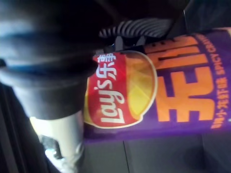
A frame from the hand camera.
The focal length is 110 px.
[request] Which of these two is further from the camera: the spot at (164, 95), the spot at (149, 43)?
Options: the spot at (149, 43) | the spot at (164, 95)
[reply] the spot at (149, 43)
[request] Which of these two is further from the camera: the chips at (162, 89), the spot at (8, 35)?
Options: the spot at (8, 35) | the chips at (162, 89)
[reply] the chips at (162, 89)
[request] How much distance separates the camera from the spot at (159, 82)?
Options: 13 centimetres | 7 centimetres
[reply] 7 centimetres
